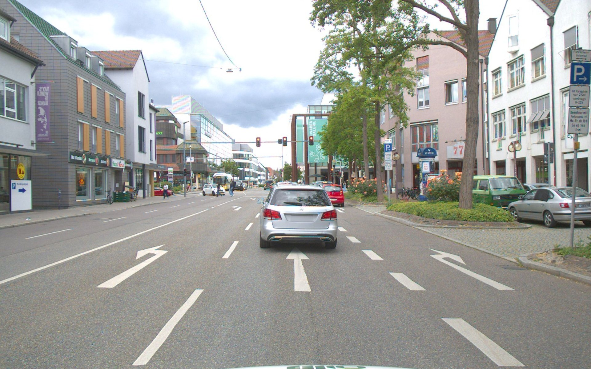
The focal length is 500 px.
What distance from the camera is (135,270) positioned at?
8.63m

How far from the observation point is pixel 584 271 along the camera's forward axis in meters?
8.22

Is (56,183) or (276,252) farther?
(56,183)

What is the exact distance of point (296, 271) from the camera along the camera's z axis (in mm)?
8797

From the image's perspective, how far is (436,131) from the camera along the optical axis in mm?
50284

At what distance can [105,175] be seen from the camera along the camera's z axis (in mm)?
38558

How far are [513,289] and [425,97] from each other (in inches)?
1995

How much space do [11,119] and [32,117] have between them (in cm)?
111

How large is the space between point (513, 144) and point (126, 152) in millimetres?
30926

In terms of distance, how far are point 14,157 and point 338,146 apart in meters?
27.2

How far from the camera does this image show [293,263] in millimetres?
9693

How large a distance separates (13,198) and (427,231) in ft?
68.9

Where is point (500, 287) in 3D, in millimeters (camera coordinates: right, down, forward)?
(3003, 1509, 7445)

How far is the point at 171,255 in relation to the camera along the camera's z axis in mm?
10430

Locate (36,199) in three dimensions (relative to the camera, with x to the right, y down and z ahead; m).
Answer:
(-16.59, 1.08, 31.26)

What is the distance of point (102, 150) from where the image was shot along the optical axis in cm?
3696

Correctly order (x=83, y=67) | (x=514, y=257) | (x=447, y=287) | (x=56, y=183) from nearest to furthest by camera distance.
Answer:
(x=447, y=287), (x=514, y=257), (x=56, y=183), (x=83, y=67)

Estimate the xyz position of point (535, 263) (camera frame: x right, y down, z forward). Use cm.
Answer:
(450, 150, 952)

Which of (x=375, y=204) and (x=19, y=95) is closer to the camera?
(x=19, y=95)

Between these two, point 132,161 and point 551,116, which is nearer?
point 551,116

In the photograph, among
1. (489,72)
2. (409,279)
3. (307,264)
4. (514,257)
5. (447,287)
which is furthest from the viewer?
(489,72)

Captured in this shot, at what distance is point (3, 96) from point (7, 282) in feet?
78.1

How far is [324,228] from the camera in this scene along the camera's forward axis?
10.9 meters
